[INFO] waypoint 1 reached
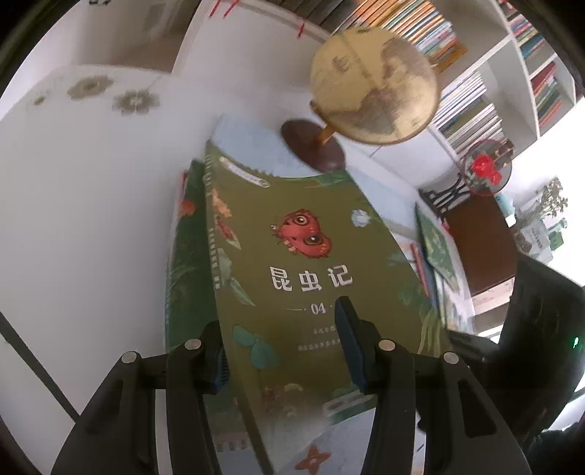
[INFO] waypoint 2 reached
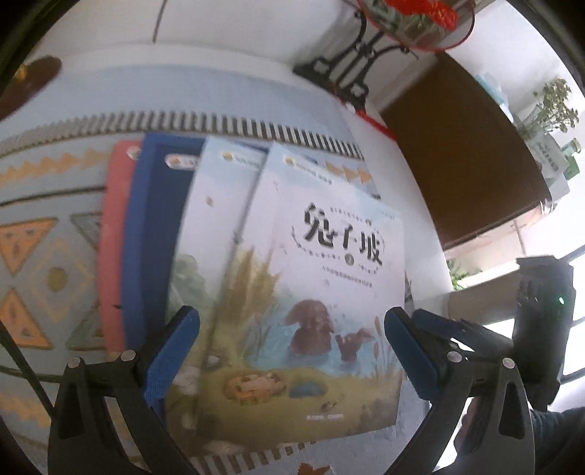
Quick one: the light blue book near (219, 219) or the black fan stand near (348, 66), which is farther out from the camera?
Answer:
The black fan stand.
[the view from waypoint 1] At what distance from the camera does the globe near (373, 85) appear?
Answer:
19.7 centimetres.
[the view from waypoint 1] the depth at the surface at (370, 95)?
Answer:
20.6 centimetres.
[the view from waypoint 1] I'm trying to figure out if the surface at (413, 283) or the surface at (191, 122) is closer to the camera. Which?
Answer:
The surface at (413, 283).
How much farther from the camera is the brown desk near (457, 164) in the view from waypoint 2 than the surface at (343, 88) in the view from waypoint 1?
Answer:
9.6 centimetres.
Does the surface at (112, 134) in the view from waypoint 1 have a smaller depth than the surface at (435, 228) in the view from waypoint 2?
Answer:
Yes.
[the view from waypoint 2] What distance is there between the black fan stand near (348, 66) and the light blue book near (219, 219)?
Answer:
36.0 centimetres.
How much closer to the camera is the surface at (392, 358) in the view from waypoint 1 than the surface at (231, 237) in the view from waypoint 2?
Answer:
7.6 centimetres.
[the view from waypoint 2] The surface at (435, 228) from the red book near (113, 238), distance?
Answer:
46.4 centimetres.
